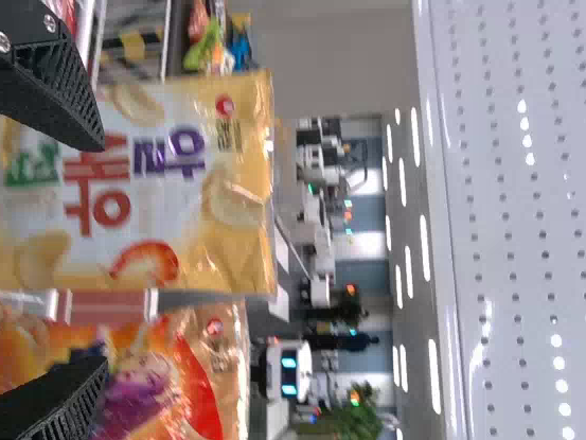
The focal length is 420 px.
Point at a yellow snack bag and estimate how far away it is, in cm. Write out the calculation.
Location: (167, 209)
Edge pixels: (128, 84), (128, 288)
Apparent span = 288 − 84 = 204 px
Physical span ≈ 15.8 cm
Depth = focal length × physical span ÷ apparent span = 420 × 15.8 ÷ 204 = 32.5 cm
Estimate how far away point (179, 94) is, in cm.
32.1
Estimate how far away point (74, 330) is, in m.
0.307
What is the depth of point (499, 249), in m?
0.318
